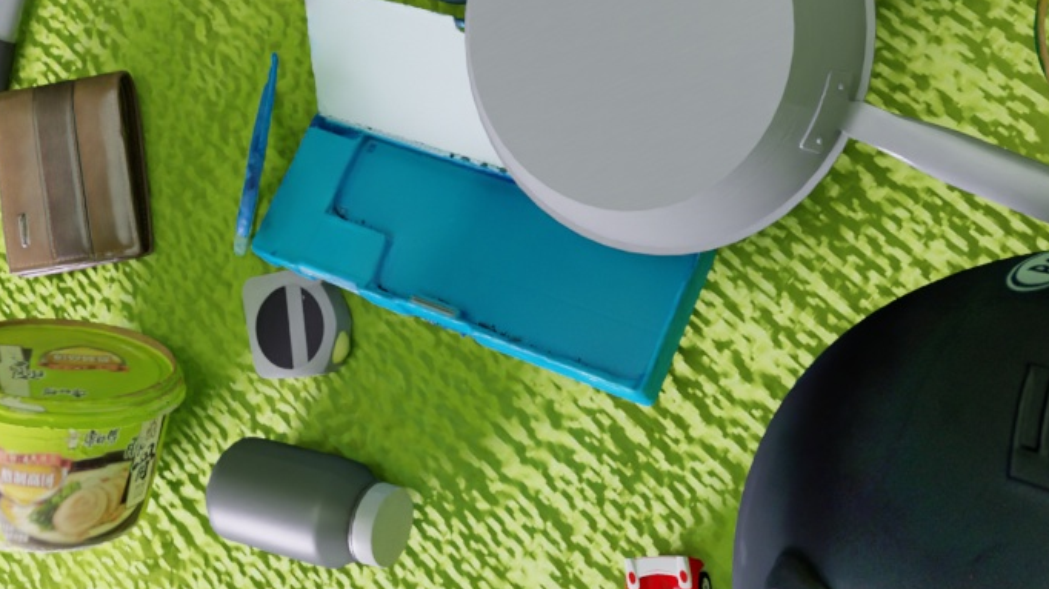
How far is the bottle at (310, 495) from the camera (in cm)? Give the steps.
Endpoints: (210, 475), (410, 533)
Actual size ≈ 11.4 cm
Size in the image = √((410 − 210)² + (533 − 475)²) = 208 px
Focal length ≈ 1410 px
Distance = focal length × actual size ÷ size in the image = 1410 × 11.4 ÷ 208 = 77.3 cm
